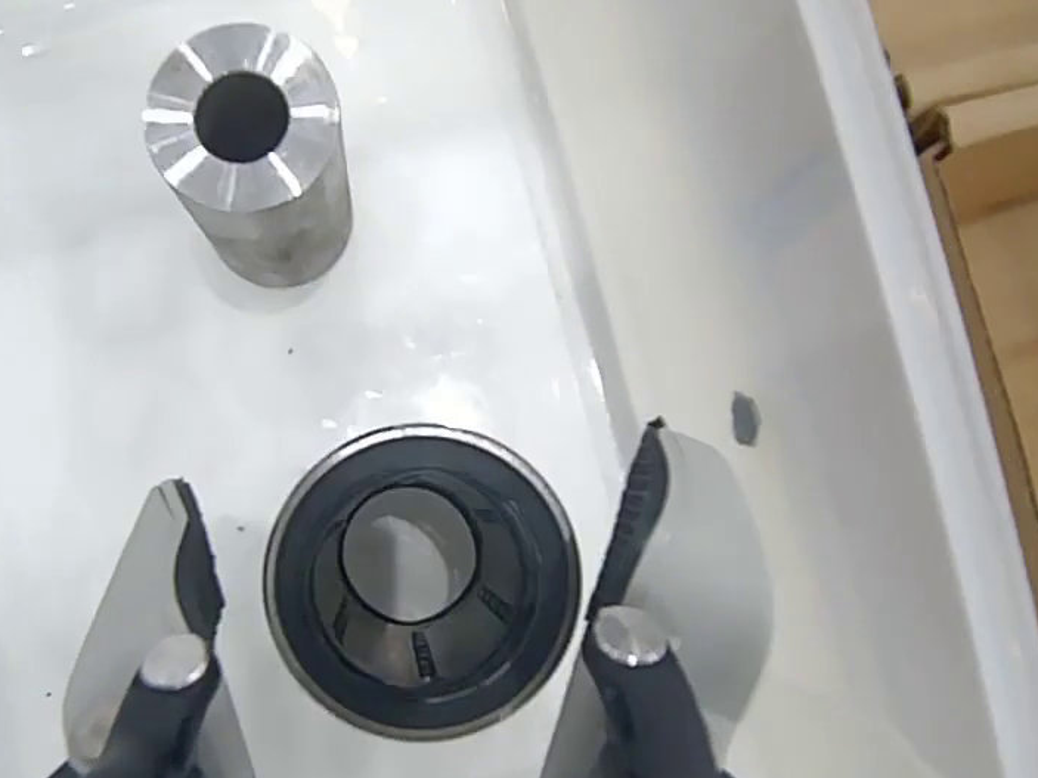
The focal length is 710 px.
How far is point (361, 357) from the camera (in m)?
0.184
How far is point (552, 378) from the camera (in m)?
0.186
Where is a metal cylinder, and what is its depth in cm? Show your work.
Position in the image: (239, 109)
Edges: (157, 167), (343, 144)
Size in pixels = sqrt((343 - 157)^2 + (167 - 144)^2) = 187 px
Real size ≈ 3.5 cm
Depth = focal length * real size / size in pixels = 710 * 3.5 / 187 = 13.3 cm
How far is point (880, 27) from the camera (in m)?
0.187
